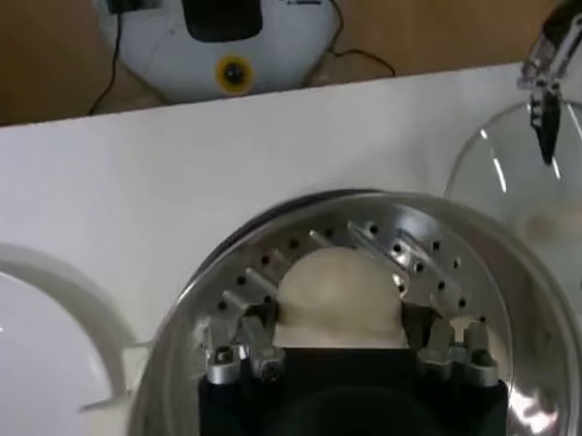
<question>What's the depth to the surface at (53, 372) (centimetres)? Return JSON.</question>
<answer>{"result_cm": 41.6}</answer>
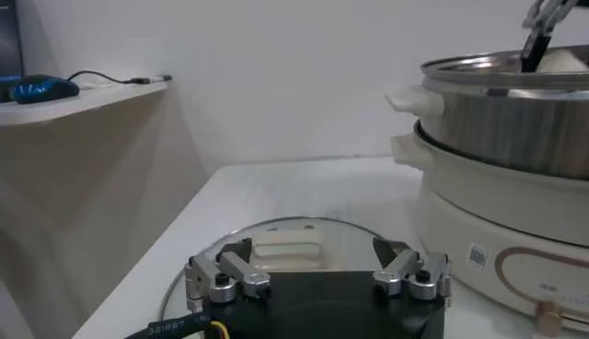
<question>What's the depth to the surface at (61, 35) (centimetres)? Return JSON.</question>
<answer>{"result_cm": 66.8}</answer>
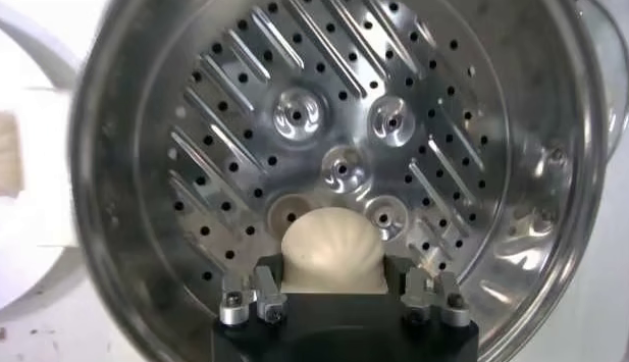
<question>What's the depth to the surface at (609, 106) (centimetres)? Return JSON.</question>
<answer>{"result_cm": 47.1}</answer>
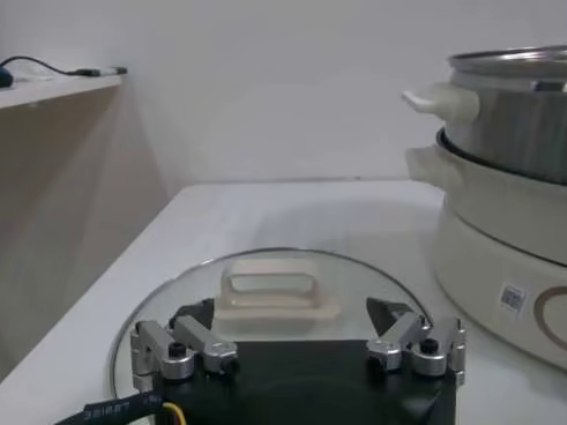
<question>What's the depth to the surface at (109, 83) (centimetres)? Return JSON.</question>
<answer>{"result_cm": 62.1}</answer>
